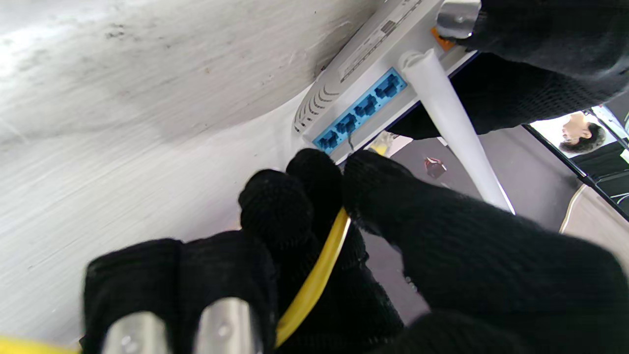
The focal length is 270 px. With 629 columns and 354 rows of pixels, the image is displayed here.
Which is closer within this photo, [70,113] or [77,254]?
[70,113]

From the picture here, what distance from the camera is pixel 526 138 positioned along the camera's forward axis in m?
0.860

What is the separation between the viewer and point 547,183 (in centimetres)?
79.4

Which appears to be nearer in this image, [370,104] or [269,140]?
[370,104]

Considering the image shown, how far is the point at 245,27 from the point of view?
0.457ft

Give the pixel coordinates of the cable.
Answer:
[314, 275]

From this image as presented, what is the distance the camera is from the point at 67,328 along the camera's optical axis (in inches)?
12.91

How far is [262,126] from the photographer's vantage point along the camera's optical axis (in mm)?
253

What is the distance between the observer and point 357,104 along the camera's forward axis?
14.5cm

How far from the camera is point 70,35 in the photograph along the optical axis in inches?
3.46

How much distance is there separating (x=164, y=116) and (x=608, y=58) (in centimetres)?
20.0

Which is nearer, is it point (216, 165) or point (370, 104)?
point (370, 104)

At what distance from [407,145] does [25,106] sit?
2.395 ft

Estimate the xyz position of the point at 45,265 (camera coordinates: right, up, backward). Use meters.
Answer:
(-0.186, -0.062, -0.186)

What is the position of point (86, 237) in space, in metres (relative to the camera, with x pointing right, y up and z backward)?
(-0.164, -0.043, -0.195)

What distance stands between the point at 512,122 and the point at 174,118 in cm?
20.2

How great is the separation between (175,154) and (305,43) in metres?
0.121

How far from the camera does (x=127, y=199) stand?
192mm
